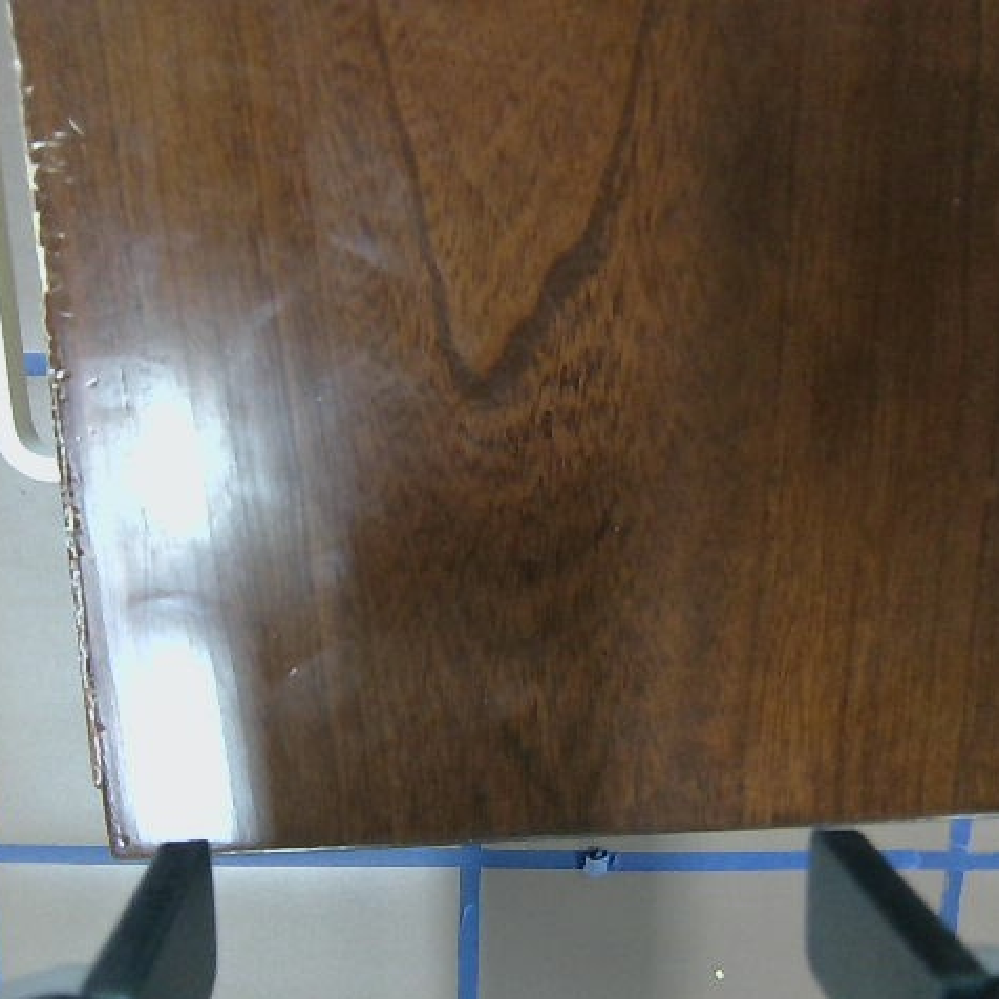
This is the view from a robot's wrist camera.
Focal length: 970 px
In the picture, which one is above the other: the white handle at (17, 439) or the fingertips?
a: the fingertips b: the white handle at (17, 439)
b
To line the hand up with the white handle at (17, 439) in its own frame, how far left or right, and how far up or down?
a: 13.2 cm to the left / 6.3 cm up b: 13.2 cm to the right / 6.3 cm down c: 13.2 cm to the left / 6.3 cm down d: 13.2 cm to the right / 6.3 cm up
a
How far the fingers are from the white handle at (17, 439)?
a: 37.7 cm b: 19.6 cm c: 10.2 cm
b
